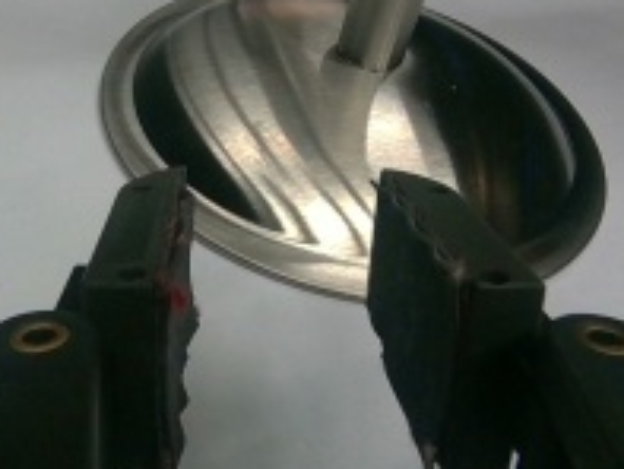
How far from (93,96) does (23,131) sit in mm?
24

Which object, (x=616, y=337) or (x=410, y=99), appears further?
(x=410, y=99)

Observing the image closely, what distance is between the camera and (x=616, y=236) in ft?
0.624

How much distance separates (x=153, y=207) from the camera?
0.291ft

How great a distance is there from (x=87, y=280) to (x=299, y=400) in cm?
7.1

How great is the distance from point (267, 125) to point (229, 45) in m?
0.038

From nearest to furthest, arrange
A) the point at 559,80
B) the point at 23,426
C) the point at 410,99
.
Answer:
the point at 23,426, the point at 410,99, the point at 559,80

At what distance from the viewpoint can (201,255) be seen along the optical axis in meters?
0.154

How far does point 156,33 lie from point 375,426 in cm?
13.5

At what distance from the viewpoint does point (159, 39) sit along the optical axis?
204 mm

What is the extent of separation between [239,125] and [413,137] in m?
0.048

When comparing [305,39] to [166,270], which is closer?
[166,270]

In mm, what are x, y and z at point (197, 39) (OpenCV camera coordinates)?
(-35, -60, 207)

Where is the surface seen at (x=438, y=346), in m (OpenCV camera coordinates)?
(0.014, 0.013, 0.082)

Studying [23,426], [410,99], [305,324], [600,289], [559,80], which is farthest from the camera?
[559,80]

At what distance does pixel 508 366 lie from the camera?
3.10 inches

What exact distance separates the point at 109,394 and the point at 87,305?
0.035 feet

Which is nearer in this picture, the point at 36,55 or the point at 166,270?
the point at 166,270

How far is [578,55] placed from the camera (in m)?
0.257

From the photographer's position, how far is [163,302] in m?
0.073

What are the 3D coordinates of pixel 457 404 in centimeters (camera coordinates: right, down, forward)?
(1.6, 1.9, 8.1)

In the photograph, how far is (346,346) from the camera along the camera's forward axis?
5.75 inches

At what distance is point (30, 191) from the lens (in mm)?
156
